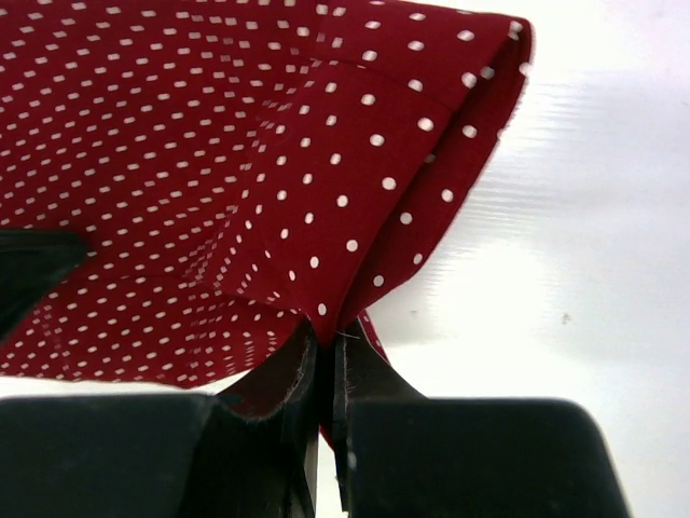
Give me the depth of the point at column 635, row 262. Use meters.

I'd say 0.238 m.

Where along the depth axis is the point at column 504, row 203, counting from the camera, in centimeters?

Its depth is about 23.9 cm.

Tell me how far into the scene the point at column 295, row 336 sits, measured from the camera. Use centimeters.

Maybe 11.3 cm.

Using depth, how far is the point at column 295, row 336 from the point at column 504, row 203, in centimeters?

My estimate is 17.1 cm.

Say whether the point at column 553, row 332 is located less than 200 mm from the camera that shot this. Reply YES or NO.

NO

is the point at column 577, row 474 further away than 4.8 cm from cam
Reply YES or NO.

NO

